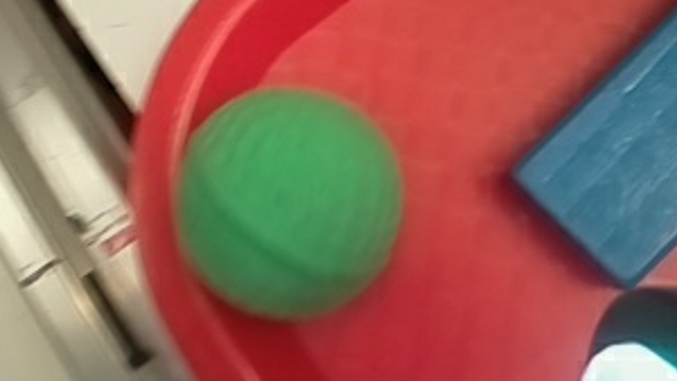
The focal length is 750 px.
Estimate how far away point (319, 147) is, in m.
0.129
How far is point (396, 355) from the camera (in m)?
0.145
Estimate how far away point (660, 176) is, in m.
0.128
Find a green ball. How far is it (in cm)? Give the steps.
Position in the image: (292, 190)
Opposite edges: (275, 317), (303, 91)
Size in pixels = sqrt((303 - 275)^2 + (317 - 91)^2) = 228 px
Physical size: about 4.1 cm
Depth = focal length * physical size / size in pixels = 750 * 4.1 / 228 = 13.5 cm
